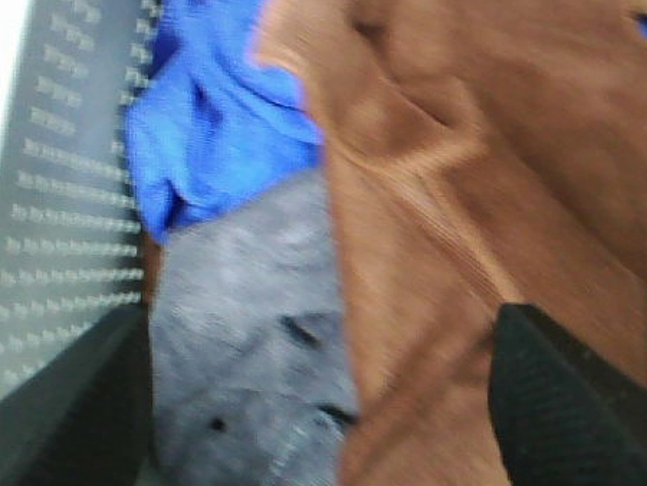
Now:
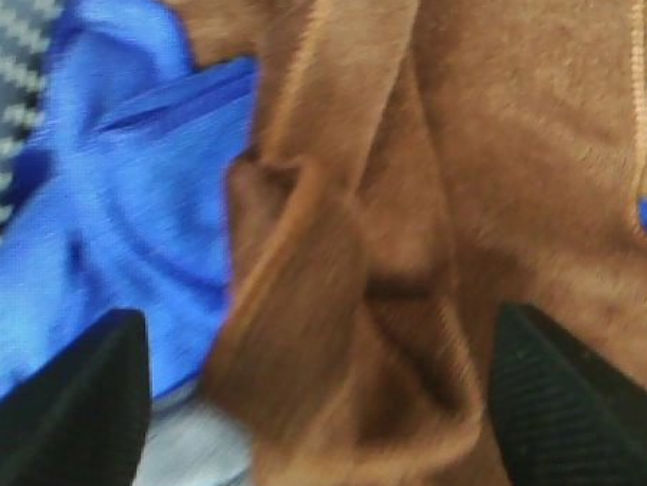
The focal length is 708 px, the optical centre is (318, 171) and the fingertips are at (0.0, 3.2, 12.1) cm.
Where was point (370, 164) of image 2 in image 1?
out of view
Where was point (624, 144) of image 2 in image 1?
out of view
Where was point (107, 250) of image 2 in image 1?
[217, 86]
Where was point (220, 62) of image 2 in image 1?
out of view
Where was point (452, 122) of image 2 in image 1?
out of view
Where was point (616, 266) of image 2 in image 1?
[614, 60]
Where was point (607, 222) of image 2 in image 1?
[603, 28]
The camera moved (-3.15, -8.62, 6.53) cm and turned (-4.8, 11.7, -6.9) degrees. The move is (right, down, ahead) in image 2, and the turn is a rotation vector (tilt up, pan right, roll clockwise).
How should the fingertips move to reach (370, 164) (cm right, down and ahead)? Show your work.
In image 1: out of view, so can't triangulate
Estimated depth ≈ 20.2 cm
Right of the camera = (x - centre x) · depth / focal length = (370 - 318) · 20.2 / 708 = 1.5 cm
Down from the camera = (y - centre y) · depth / focal length = (164 - 171) · 20.2 / 708 = -0.2 cm
From the fingertips = (right, down, depth) - fingertips = (1.5, -0.2, 20.2) - (0.0, 3.2, 12.1) = (1.5, -3.4, 8.1) cm
Would closing now pinch that exact spot? no
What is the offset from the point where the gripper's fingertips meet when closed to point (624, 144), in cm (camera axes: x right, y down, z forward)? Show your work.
In image 1: out of view, so can't triangulate
Estimated depth ≈ 22.7 cm
Right of the camera = (x - centre x) · depth / focal length = (624 - 318) · 22.7 / 708 = 9.8 cm
Down from the camera = (y - centre y) · depth / focal length = (144 - 171) · 22.7 / 708 = -0.9 cm
From the fingertips = (right, down, depth) - fingertips = (9.8, -0.9, 22.7) - (0.0, 3.2, 12.1) = (9.8, -4.1, 10.6) cm
Would closing now pinch that exact spot? no
